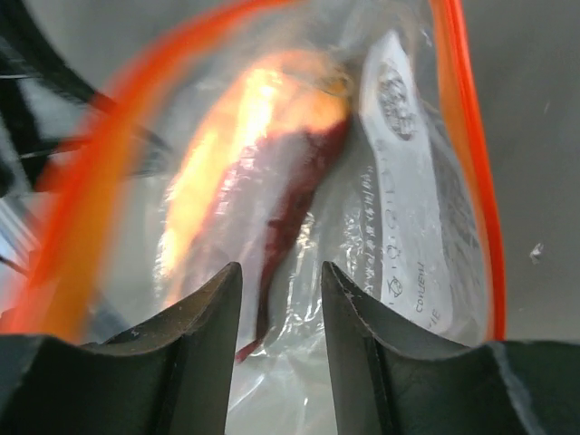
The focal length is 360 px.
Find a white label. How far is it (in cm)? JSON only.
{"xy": [415, 290], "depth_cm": 17.6}
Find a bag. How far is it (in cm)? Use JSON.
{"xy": [321, 126], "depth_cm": 18.5}
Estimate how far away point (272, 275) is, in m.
0.222
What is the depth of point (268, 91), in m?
0.202
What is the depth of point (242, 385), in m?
0.274
